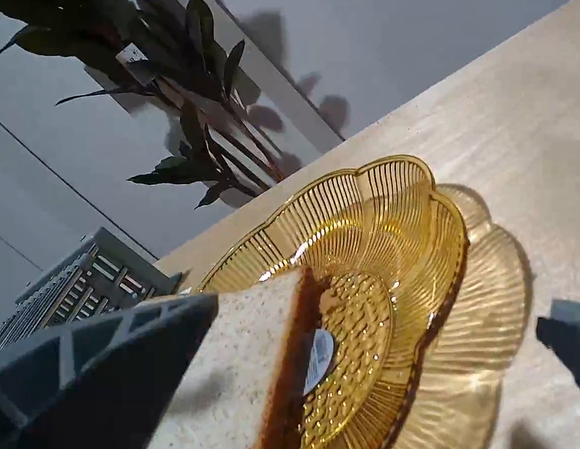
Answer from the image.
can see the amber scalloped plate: True
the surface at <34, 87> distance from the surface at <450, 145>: 227.4 centimeters
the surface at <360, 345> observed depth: 23.3 centimeters
